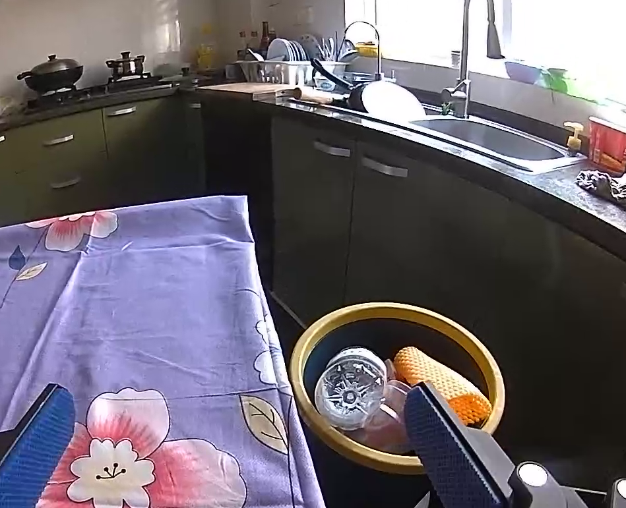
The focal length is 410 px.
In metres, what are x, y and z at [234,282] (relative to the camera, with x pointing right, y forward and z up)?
(-0.085, 0.438, -0.031)

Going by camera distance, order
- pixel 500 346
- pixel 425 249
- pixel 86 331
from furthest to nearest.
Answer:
1. pixel 425 249
2. pixel 500 346
3. pixel 86 331

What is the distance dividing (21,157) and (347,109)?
57.67 inches

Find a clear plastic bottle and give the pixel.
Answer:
(349, 387)

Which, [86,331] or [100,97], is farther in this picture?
[100,97]

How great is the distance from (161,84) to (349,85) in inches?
46.01

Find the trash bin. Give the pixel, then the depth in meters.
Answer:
(396, 313), 0.492 meters

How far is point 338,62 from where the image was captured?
1553 millimetres

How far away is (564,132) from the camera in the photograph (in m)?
0.944

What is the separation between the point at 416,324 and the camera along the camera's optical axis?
48.9 centimetres

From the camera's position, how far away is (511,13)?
1.032m

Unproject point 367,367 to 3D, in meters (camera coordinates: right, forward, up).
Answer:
(0.053, 0.366, -0.103)

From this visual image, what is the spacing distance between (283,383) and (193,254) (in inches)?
9.67

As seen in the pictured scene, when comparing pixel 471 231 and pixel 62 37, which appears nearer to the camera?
pixel 471 231

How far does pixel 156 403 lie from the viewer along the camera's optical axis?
28.6 centimetres

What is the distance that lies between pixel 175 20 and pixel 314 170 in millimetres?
1730

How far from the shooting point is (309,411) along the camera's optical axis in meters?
0.343

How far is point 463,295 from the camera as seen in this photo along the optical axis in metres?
0.760

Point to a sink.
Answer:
[489,140]

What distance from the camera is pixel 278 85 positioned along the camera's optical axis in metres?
1.422
